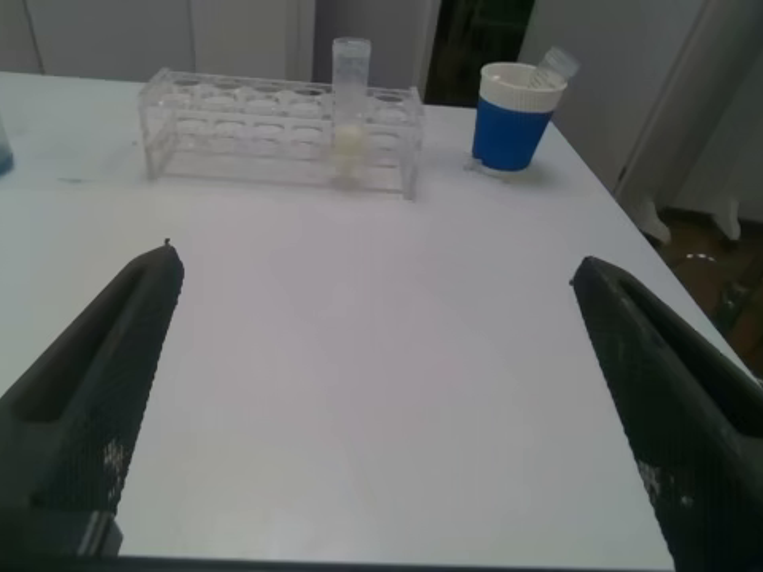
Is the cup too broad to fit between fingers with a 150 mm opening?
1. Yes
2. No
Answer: 2
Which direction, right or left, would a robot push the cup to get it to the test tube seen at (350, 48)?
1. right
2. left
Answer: 2
